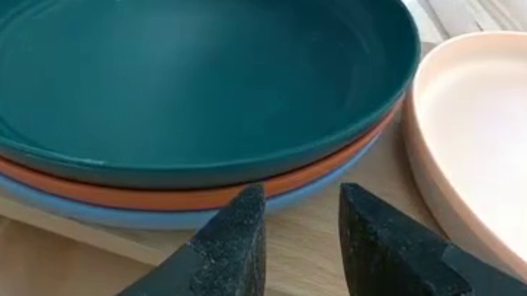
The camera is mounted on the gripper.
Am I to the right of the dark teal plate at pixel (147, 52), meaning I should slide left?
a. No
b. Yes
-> b. Yes
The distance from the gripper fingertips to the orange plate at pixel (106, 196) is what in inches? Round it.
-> 2 in
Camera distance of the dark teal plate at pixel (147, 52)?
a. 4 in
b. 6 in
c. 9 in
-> c. 9 in
